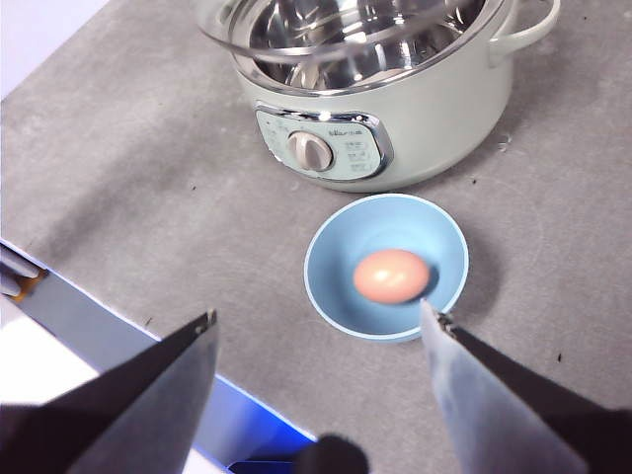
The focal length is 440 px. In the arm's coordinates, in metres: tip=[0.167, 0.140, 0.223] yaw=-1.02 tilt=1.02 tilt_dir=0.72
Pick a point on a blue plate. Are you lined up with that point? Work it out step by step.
Blue plate: pixel (382, 221)
Spot straight below the gripper: (398, 454)
Error right in the picture: about 0.005 m (as if seen from straight overhead; perspective puts the point's pixel left of the landing spot)
Error up in the picture: about 0.169 m
Picture right, in the arm's axes = (cos(yaw), sin(yaw)) = (cos(-1.02), sin(-1.02)) = (0.523, -0.852)
Picture up, in the arm's axes = (-sin(yaw), cos(yaw)) = (0.852, 0.523)
Move = error right * picture right + error up * picture up = 0.005 * (0.523, -0.852) + 0.169 * (0.852, 0.523) = (0.147, 0.084) m
New position = tip + move = (0.167, 0.140) + (0.147, 0.084) = (0.314, 0.224) m
Distance to move = sqrt(0.147^2 + 0.084^2) = 0.169 m
Lined up (within 0.02 m)? 0.169 >= 0.02, so no
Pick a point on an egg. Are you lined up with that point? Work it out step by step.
Egg: pixel (391, 276)
Spot straight below the gripper: (398, 454)
Error right in the picture: about 0.009 m
Error up in the picture: about 0.114 m
Picture right, in the arm's axes = (cos(yaw), sin(yaw)) = (cos(-1.02), sin(-1.02)) = (0.523, -0.852)
Picture up, in the arm's axes = (-sin(yaw), cos(yaw)) = (0.852, 0.523)
Move = error right * picture right + error up * picture up = 0.009 * (0.523, -0.852) + 0.114 * (0.852, 0.523) = (0.102, 0.052) m
New position = tip + move = (0.167, 0.140) + (0.102, 0.052) = (0.269, 0.192) m
Distance to move = sqrt(0.102^2 + 0.052^2) = 0.114 m
Lined up (within 0.02 m)? 0.114 >= 0.02, so no
